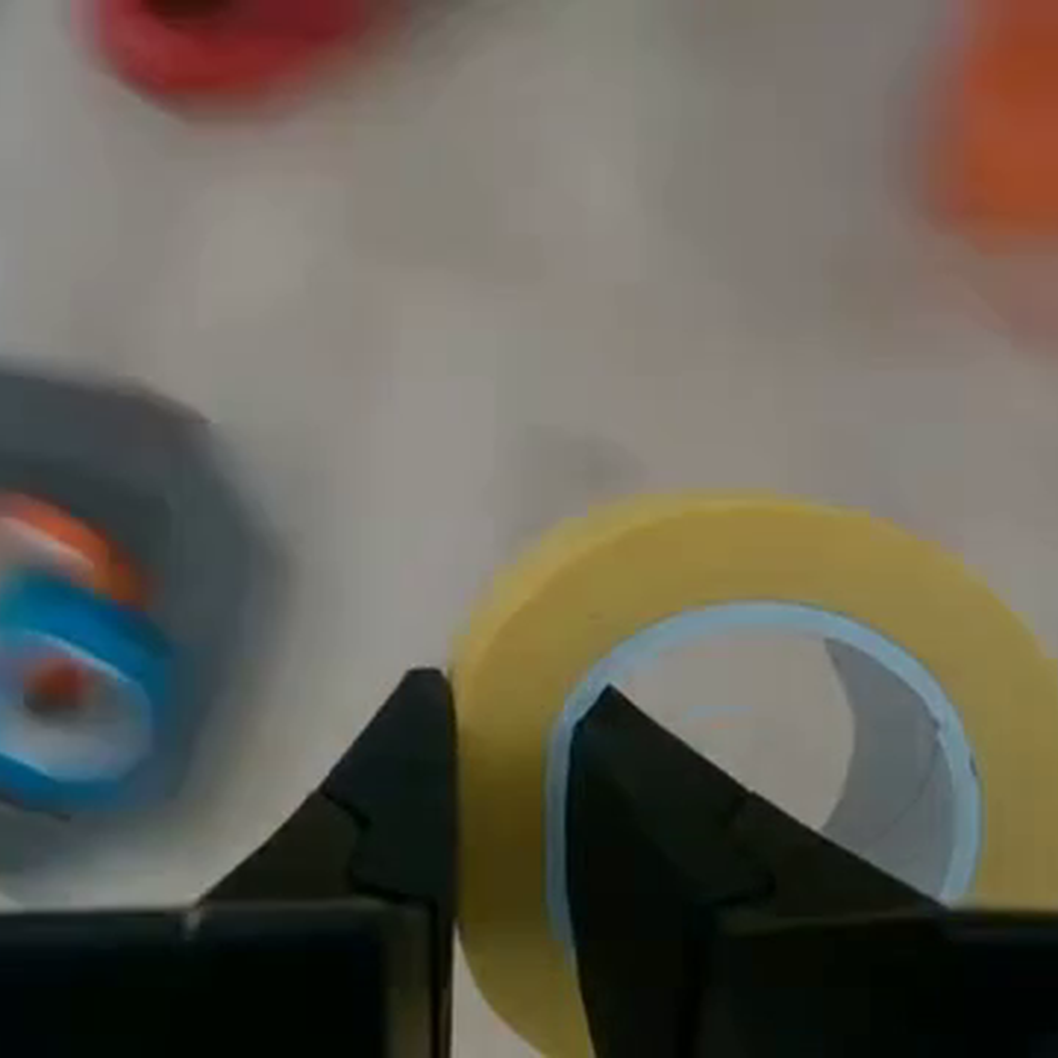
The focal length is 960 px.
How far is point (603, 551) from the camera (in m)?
0.096
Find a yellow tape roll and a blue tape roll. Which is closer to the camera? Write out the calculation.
Yellow tape roll: at (665, 556), depth ≈ 9.7 cm
Blue tape roll: at (69, 765), depth ≈ 28.8 cm
Compare the depths: 9.7 < 28.8
Closer: yellow tape roll
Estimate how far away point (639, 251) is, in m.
0.331
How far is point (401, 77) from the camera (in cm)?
36.8
